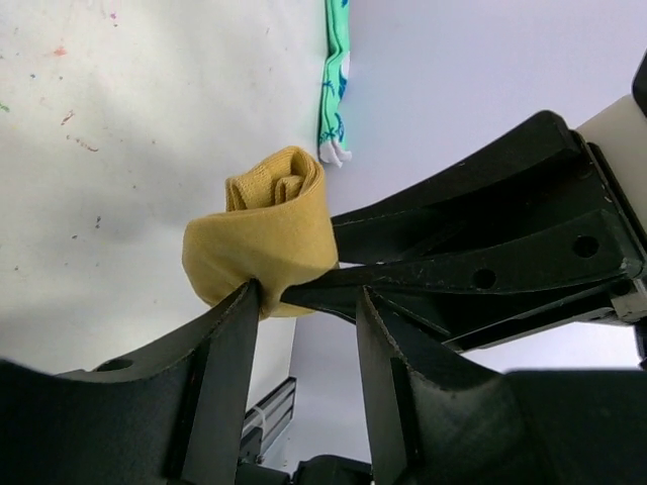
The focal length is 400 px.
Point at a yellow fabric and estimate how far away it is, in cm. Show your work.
Location: (273, 236)
Edges: (183, 249), (330, 225)
Span in the image = √((330 - 183)² + (249 - 225)²) = 149 px
Physical span ≈ 5.2 cm
Distance from the camera = focal length · physical span / span in the image = 400 · 5.2 / 149 = 14.0 cm
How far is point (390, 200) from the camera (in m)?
0.166
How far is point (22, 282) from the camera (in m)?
0.164
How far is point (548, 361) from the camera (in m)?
0.605
